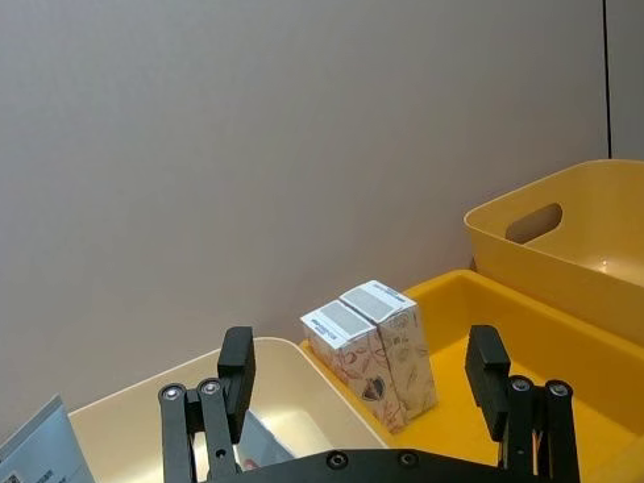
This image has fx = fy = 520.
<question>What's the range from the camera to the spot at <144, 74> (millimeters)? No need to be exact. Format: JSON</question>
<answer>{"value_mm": 366}</answer>
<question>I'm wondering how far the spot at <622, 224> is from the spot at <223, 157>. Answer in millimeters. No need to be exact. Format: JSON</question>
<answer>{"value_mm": 415}</answer>
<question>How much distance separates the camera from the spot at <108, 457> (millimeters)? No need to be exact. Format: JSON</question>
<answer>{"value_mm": 418}</answer>
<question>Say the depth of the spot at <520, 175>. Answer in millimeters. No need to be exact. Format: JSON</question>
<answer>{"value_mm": 517}</answer>
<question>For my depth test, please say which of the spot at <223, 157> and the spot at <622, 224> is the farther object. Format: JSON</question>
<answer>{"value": "spot at <622, 224>"}</answer>
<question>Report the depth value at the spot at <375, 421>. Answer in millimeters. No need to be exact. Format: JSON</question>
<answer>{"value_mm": 326}</answer>
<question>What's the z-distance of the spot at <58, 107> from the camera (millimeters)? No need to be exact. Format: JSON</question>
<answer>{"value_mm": 352}</answer>
